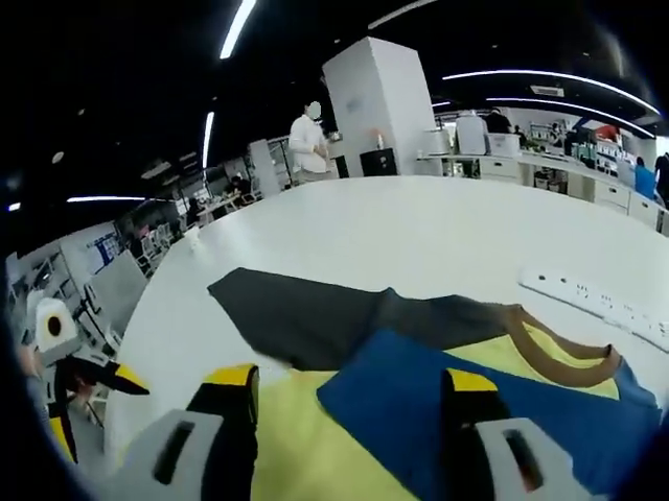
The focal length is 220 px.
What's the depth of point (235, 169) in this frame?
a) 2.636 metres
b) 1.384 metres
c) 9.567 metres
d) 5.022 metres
d
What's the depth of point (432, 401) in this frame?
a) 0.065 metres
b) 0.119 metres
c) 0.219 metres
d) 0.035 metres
b
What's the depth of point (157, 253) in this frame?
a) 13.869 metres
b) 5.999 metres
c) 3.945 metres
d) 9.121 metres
c
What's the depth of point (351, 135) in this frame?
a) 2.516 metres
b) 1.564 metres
a
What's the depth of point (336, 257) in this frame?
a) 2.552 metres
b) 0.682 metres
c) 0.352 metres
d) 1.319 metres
c
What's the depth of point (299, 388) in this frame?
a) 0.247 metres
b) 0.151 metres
b
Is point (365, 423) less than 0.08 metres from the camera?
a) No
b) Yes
a
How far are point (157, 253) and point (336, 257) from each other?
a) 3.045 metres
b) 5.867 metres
b
